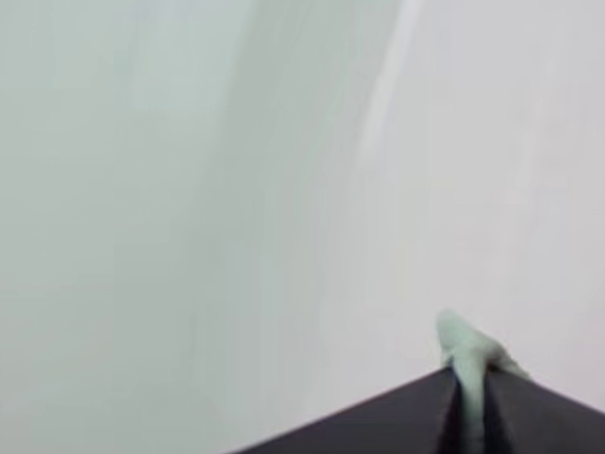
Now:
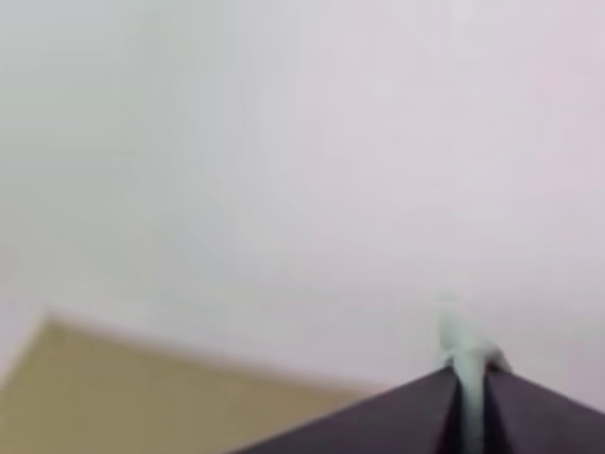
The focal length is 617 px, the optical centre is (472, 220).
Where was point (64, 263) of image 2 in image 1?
out of view
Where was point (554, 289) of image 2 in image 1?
out of view
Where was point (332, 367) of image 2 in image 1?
out of view
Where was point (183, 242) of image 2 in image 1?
out of view
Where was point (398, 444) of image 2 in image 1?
on the gripper
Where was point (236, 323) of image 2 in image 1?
out of view
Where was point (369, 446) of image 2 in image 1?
on the gripper
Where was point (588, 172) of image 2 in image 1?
out of view
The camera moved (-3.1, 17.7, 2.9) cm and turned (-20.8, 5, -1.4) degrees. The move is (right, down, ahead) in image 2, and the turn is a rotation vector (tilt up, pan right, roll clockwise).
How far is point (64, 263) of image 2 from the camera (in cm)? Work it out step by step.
In image 1: out of view, so can't triangulate
Depth ~ 54.8 cm
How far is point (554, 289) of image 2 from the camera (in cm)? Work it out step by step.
In image 1: out of view, so can't triangulate
Depth ~ 66.9 cm
